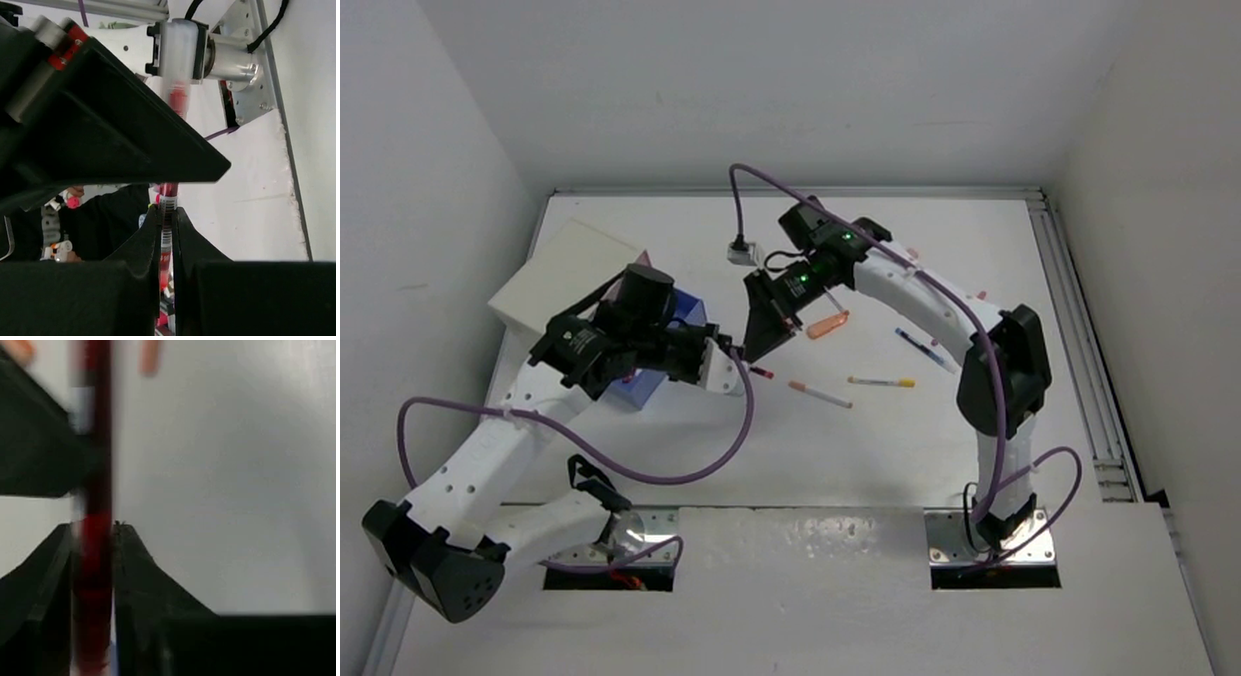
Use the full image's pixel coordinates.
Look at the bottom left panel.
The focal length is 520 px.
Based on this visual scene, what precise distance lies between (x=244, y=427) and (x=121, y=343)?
0.113m

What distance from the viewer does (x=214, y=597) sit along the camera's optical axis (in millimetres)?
385

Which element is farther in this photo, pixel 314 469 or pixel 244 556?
pixel 244 556

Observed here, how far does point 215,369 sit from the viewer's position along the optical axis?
1.174 feet

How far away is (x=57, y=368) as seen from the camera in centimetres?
40.6

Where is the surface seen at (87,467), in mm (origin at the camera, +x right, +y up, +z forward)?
(-17, 9, 108)

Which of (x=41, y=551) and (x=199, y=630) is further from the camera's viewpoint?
(x=41, y=551)

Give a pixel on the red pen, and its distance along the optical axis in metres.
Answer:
(95, 419), 0.113 metres

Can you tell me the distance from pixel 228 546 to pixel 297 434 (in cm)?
9.1

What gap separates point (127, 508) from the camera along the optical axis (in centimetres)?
40.1

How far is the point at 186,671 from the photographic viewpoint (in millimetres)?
33

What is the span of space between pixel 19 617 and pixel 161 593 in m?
0.026

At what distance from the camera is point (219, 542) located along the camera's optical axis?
0.377 m

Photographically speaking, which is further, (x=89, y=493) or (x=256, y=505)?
(x=256, y=505)

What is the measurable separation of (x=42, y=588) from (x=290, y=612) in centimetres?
29.4

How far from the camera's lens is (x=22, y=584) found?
0.315 feet

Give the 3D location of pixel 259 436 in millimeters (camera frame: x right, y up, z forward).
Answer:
(61, 48, 354)

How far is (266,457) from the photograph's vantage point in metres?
0.354
